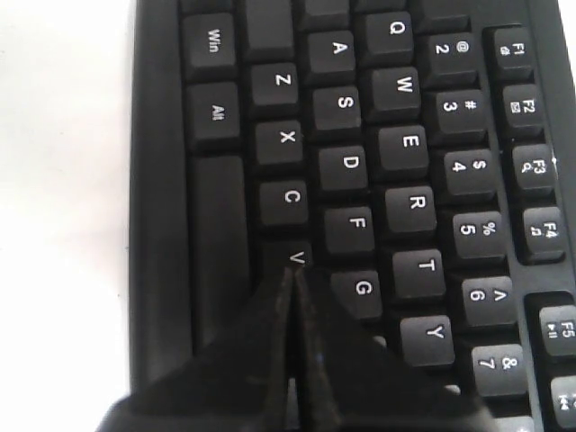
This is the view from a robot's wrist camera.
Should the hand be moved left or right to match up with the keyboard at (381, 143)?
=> Right, no doubt.
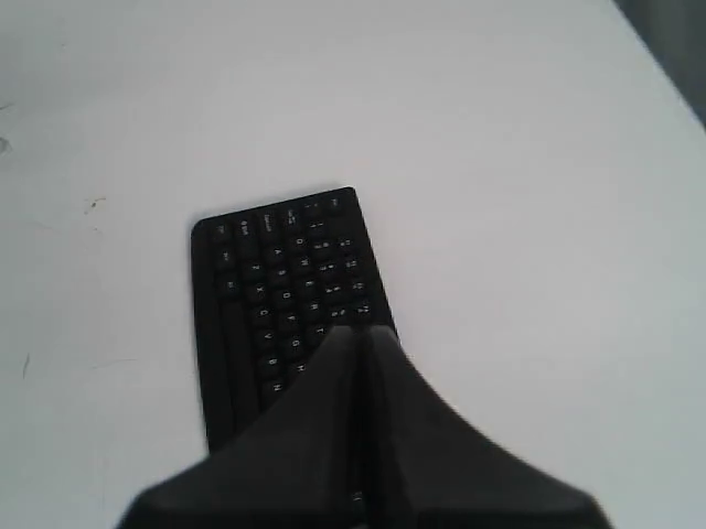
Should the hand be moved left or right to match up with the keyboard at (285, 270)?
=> Left, no doubt.
